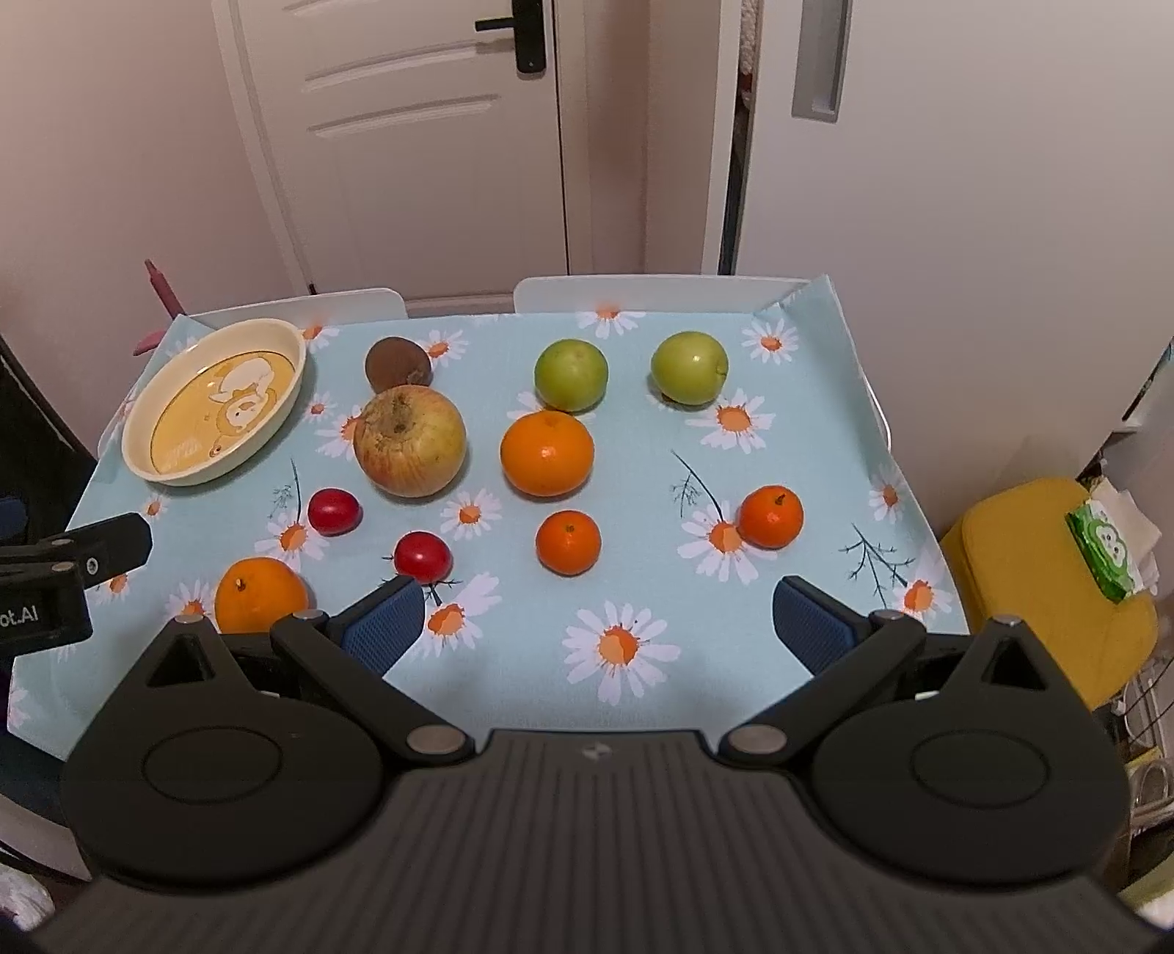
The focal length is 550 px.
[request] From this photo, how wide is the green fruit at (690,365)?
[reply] 54 millimeters
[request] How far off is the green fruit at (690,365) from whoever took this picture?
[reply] 375 millimeters
